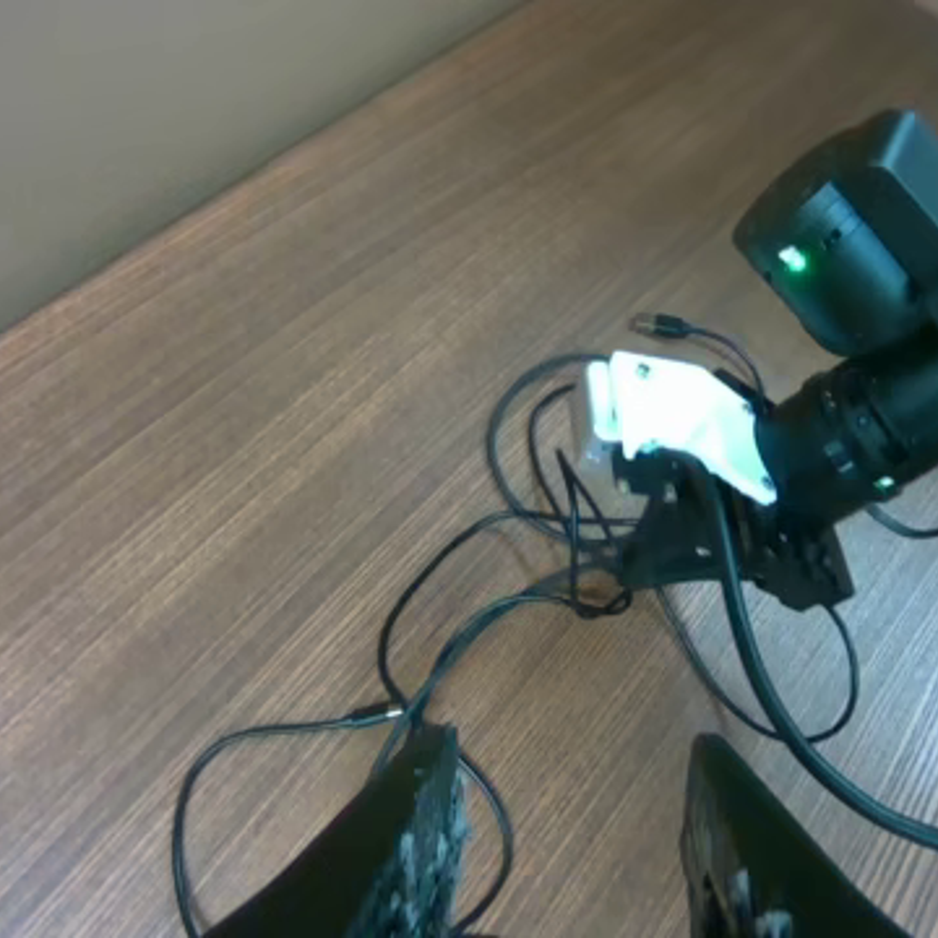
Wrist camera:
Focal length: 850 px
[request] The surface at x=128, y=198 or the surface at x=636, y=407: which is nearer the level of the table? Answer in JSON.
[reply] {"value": "surface at x=128, y=198"}
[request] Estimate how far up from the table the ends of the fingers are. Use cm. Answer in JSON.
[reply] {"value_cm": 30.8}
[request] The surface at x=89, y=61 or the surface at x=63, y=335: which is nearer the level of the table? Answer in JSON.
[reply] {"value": "surface at x=63, y=335"}
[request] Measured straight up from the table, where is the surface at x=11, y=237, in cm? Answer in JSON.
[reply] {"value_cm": 3.7}
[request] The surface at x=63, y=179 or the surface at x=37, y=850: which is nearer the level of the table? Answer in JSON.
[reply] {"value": "surface at x=37, y=850"}
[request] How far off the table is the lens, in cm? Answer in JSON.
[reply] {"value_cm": 40.6}
